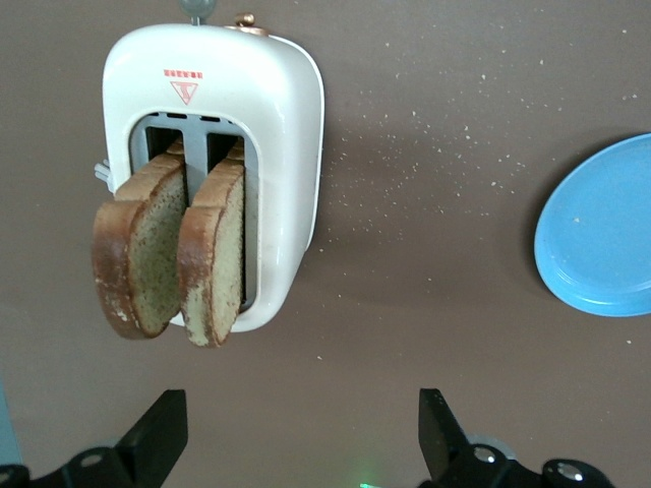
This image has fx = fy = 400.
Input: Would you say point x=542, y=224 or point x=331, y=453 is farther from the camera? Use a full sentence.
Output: Measured from the camera, the farther of point x=542, y=224 and point x=331, y=453 is point x=331, y=453.
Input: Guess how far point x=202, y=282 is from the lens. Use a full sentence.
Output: Point x=202, y=282 has a depth from the camera of 21.0 cm.
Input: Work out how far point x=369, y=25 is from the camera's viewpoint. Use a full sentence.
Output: From where the picture was taken, point x=369, y=25 is about 35.8 cm away.
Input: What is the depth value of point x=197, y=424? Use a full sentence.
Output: Seen from the camera, point x=197, y=424 lies at a depth of 60.3 cm.
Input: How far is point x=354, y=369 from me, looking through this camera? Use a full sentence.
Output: The depth of point x=354, y=369 is 52.7 cm.
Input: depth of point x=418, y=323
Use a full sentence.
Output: The estimated depth of point x=418, y=323 from the camera is 48.7 cm.
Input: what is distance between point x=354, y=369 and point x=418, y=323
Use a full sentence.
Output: The vector from point x=354, y=369 to point x=418, y=323 has a length of 11.1 cm.
